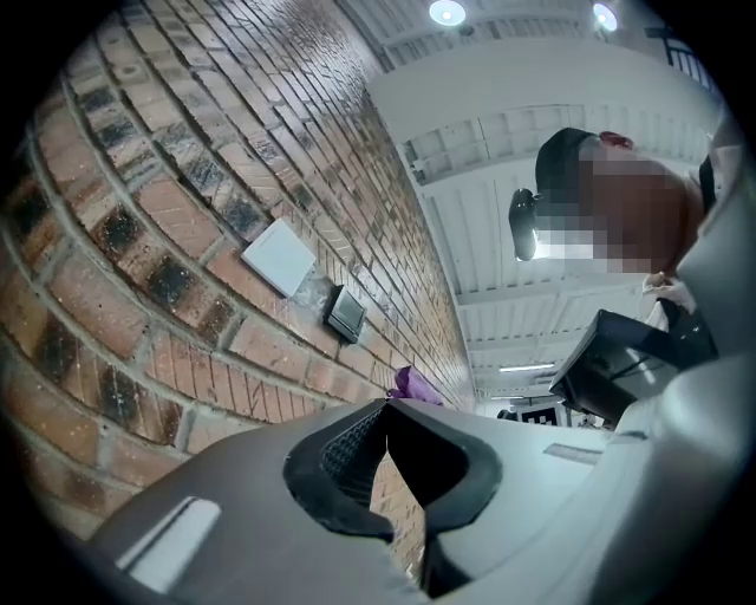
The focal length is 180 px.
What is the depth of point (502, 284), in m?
1.866
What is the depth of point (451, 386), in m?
1.238
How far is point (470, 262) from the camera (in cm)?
176.2
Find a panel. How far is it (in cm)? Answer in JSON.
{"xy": [349, 313], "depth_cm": 34.6}
